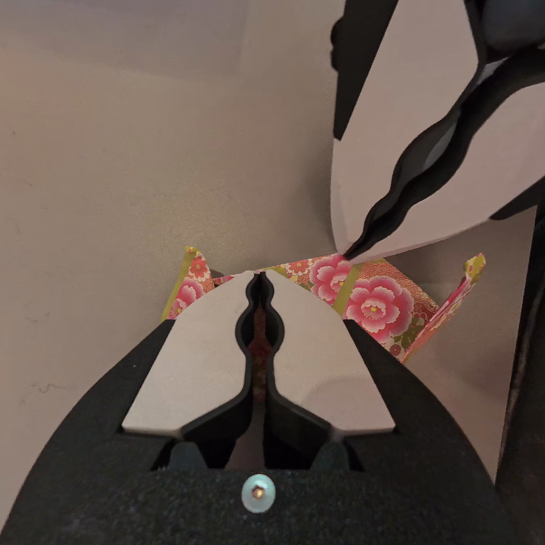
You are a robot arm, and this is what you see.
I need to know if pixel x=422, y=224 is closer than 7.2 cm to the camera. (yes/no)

no

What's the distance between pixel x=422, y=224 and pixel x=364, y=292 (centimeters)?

approx. 4.5 cm

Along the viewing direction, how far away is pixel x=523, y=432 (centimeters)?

approx. 16.2 cm

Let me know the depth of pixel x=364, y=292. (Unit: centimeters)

approx. 14.4 cm

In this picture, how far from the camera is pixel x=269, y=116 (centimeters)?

approx. 16.4 cm

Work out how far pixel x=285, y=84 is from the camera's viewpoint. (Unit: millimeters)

approx. 167 mm

